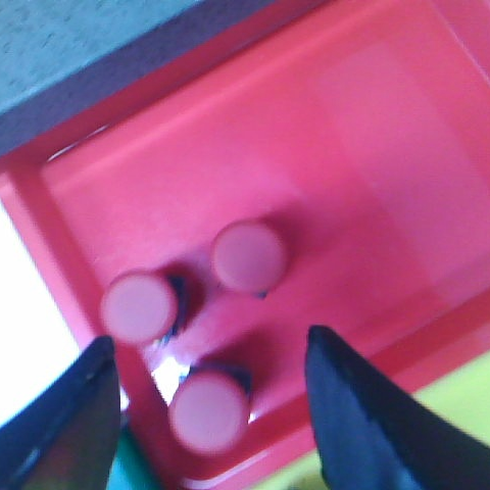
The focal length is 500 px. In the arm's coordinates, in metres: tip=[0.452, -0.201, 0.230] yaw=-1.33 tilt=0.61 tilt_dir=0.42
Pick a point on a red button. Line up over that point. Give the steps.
Red button: at (210, 407)
Spot straight below the gripper: (254, 360)
Gap right in the image ≈ -0.019 m
Gap up in the image ≈ -0.021 m
Image right, in the arm's axes = (cos(yaw), sin(yaw)) = (cos(-1.33), sin(-1.33)) = (0.238, -0.971)
Image up, in the arm's axes = (-sin(yaw), cos(yaw)) = (0.971, 0.238)
Move = gap right × image right + gap up × image up = -0.019 × (0.238, -0.971) + (-0.021) × (0.971, 0.238) = (-0.025, 0.013) m
New position = tip + move = (0.452, -0.201) + (-0.025, 0.013) = (0.427, -0.188) m
Distance to move = √((-0.025)² + 0.013²) = 0.028 m
Lined up to begin with (within 0.02 m)? 0.028 ≥ 0.02, so no
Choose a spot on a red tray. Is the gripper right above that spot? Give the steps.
Red tray: at (369, 130)
Spot straight below the gripper: (254, 360)
Gap right in the image ≈ 0.083 m
Gap up in the image ≈ 0.144 m
Image right, in the arm's axes = (cos(yaw), sin(yaw)) = (cos(-1.33), sin(-1.33)) = (0.238, -0.971)
Image up, in the arm's axes = (-sin(yaw), cos(yaw)) = (0.971, 0.238)
Move = gap right × image right + gap up × image up = 0.083 × (0.238, -0.971) + 0.144 × (0.971, 0.238) = (0.160, -0.046) m
New position = tip + move = (0.452, -0.201) + (0.160, -0.046) = (0.612, -0.247) m
Distance to move = √(0.160² + (-0.046)²) = 0.166 m
Lined up (within 0.02 m)? 0.166 ≥ 0.02, so no
